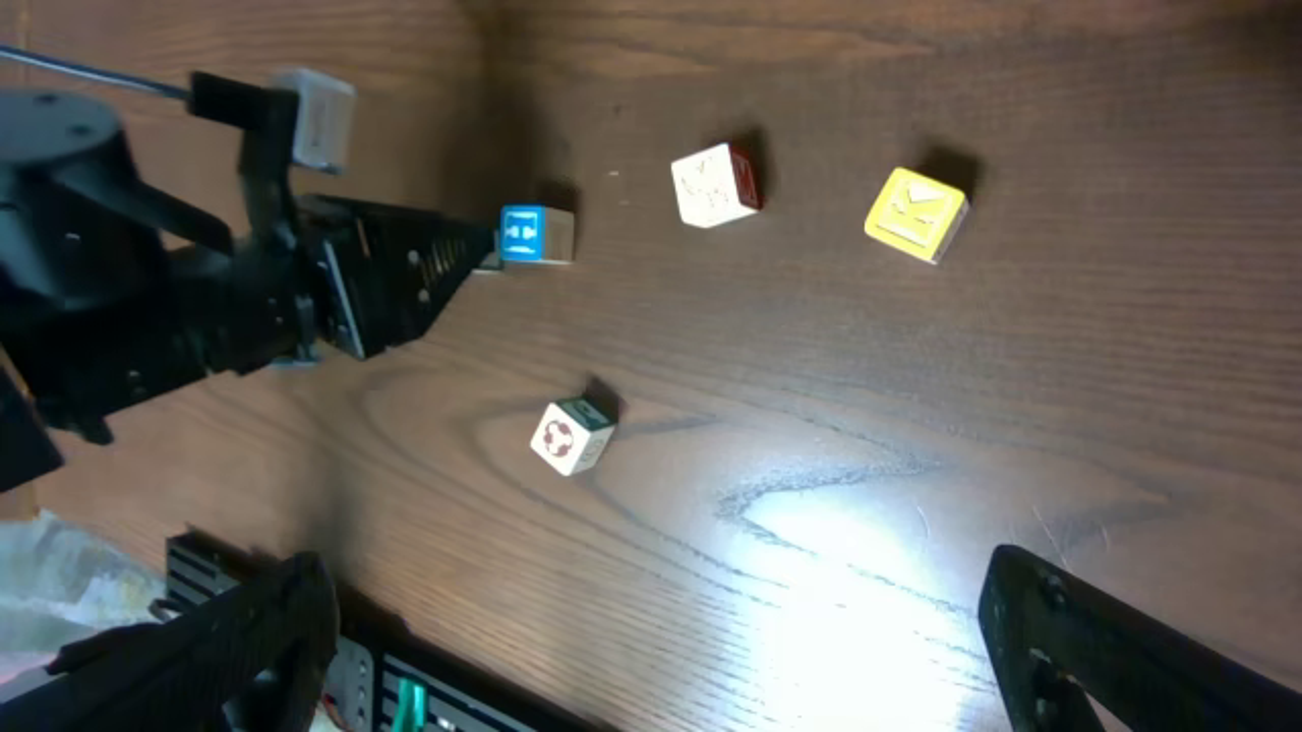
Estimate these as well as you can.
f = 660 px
Query: Does the white block located at (x=717, y=190) measure under 8.7 centimetres across?
A) Yes
B) No
Result: A
Query: For grasp planning: is the width of the yellow block located at (x=920, y=210) more than 2 centimetres?
A) Yes
B) No
Result: A
Query: Horizontal direction for moving the white block located at (x=717, y=190) to the yellow block located at (x=920, y=210)? (left/right)
A) left
B) right
Result: B
